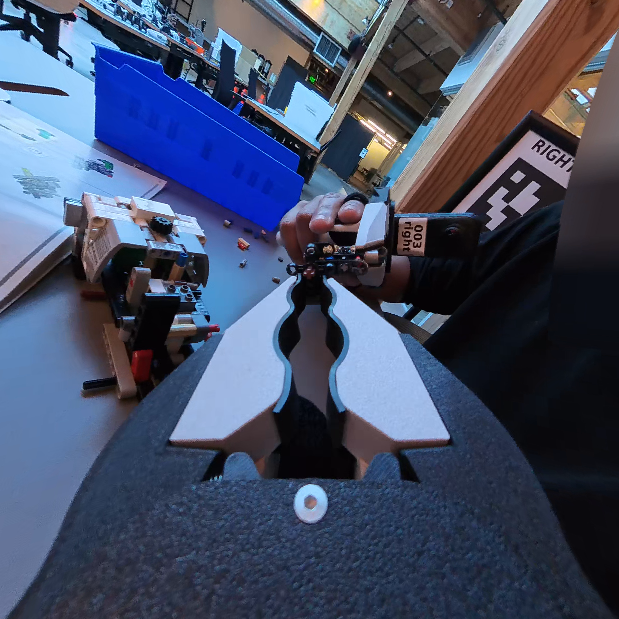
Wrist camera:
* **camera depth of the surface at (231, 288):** 11.6 inches
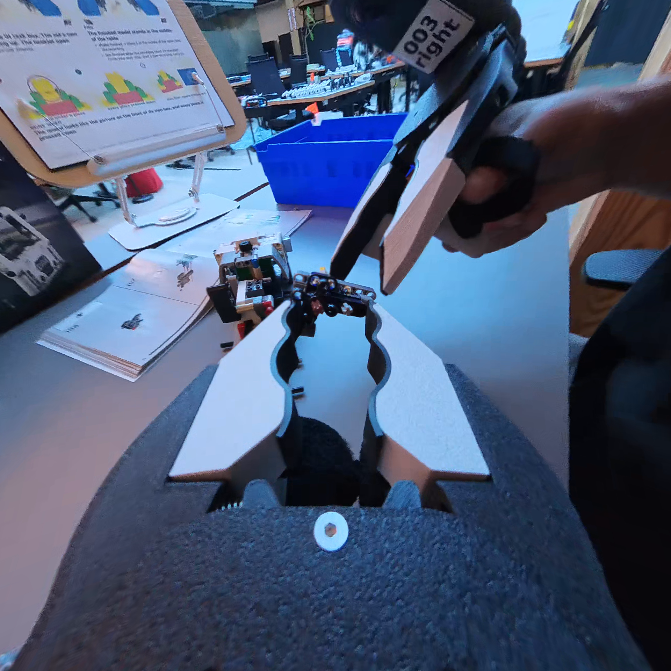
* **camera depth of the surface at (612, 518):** 6.6 inches
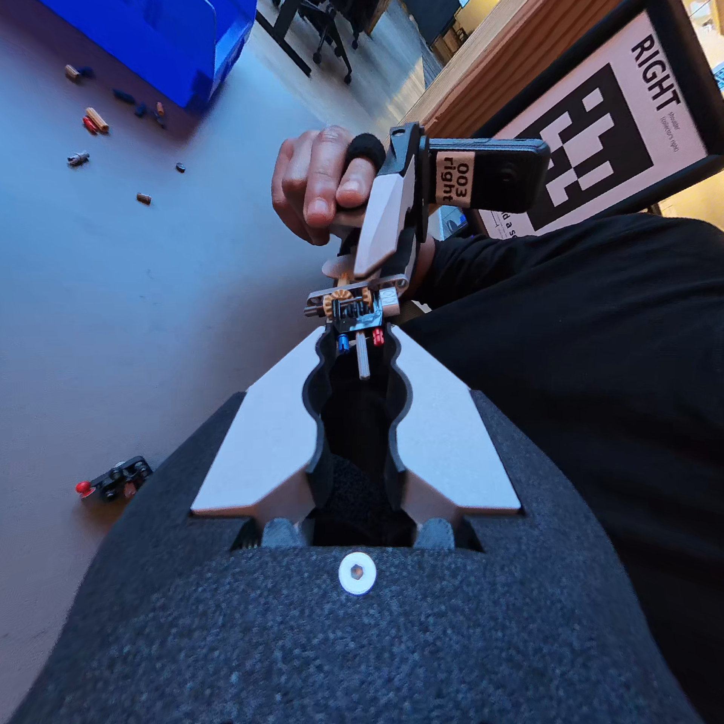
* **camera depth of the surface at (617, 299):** 11.5 inches
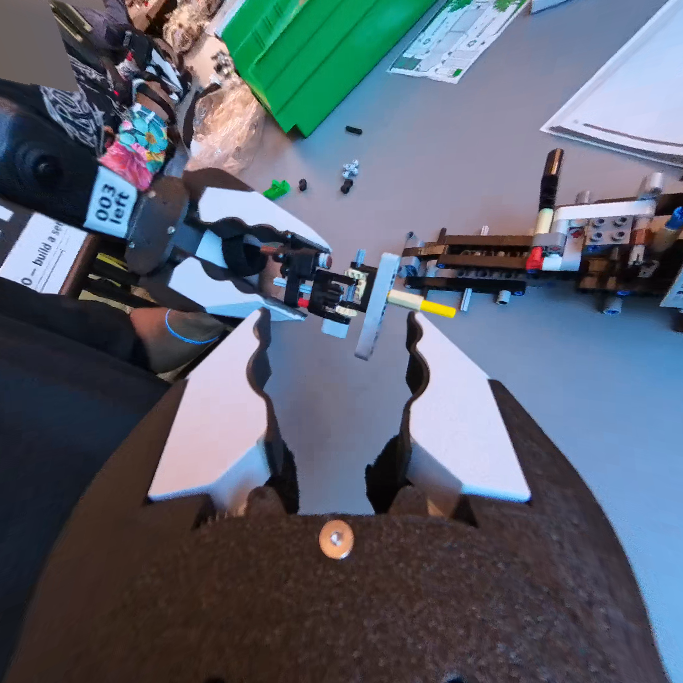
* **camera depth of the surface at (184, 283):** 7.3 inches
